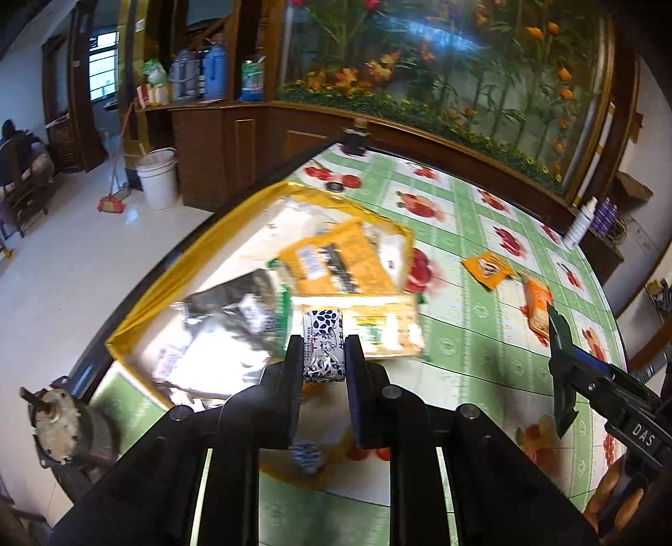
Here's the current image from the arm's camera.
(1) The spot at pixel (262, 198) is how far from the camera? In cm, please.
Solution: 29.9 cm
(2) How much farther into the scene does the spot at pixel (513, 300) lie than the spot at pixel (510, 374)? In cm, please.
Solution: 8.2 cm
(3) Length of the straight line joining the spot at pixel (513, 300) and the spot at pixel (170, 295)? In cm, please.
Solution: 42.2 cm
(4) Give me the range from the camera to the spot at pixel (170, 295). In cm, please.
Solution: 20.4 cm
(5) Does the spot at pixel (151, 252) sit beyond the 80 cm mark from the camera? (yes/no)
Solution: yes
